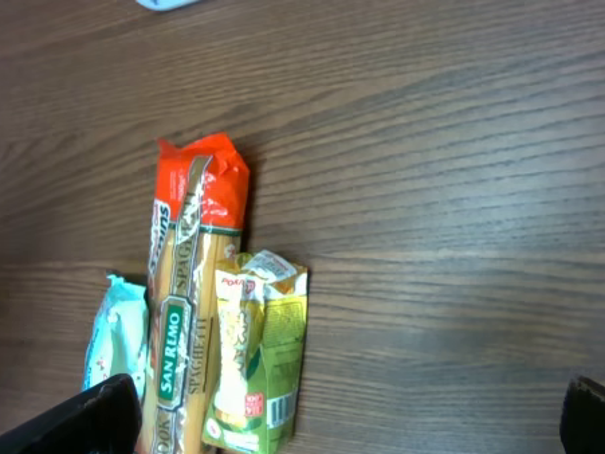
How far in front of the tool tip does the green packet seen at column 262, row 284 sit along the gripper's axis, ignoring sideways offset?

Around 6.9 inches.

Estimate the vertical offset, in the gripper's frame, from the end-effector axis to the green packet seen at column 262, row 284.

Down 2.9 inches.

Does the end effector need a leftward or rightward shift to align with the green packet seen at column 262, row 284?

Left.

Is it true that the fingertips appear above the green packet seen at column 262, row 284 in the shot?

No.

